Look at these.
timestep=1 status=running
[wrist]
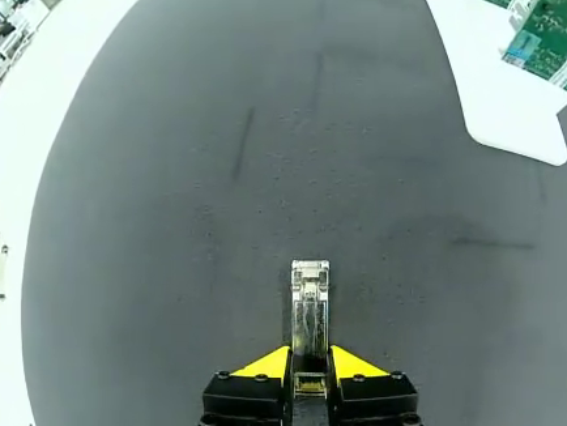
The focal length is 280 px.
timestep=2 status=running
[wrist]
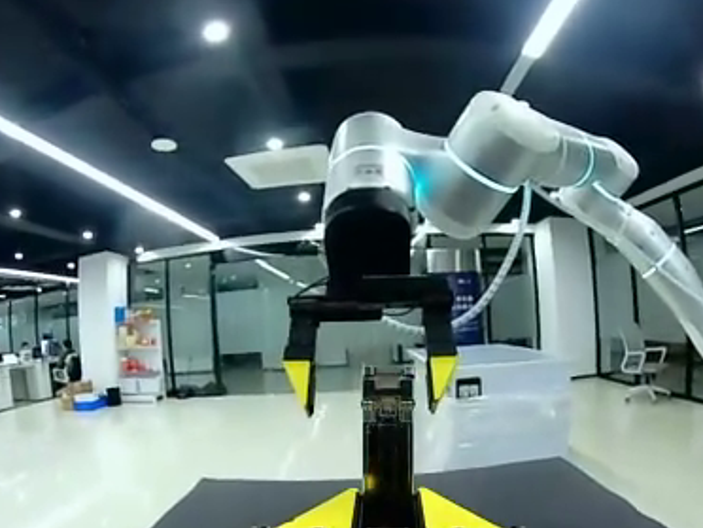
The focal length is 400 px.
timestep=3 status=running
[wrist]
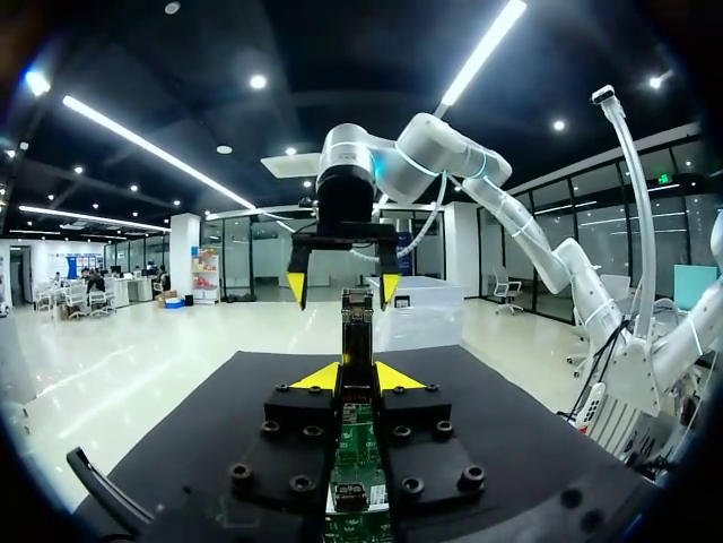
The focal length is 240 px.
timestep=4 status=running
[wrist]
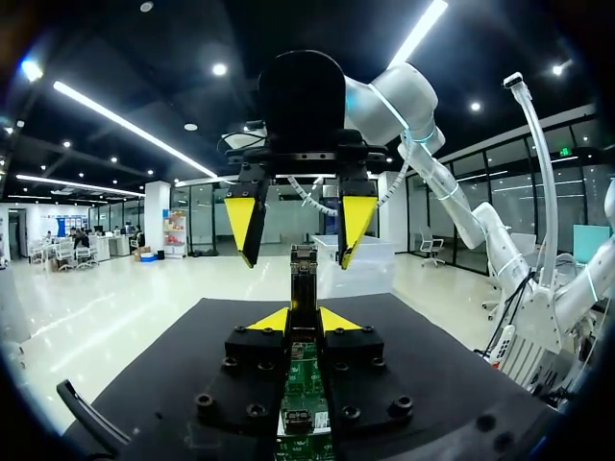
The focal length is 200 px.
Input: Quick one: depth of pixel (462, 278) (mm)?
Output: 2975 mm.
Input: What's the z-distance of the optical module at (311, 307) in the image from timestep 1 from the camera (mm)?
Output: 104 mm.
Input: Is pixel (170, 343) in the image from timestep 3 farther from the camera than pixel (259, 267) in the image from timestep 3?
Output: No.
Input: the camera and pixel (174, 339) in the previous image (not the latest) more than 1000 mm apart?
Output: Yes.
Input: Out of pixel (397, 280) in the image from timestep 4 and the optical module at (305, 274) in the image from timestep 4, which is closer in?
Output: The optical module at (305, 274) in the image from timestep 4.
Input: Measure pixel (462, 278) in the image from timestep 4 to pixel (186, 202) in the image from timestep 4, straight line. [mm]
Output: 7223 mm.
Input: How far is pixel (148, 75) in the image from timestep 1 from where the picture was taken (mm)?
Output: 165 mm.
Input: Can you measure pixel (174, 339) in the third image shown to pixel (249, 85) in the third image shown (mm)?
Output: 3312 mm.
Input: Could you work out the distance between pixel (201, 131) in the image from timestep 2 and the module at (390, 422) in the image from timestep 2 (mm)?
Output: 3662 mm.
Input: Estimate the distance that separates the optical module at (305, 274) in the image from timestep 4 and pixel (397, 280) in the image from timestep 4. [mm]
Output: 3659 mm.
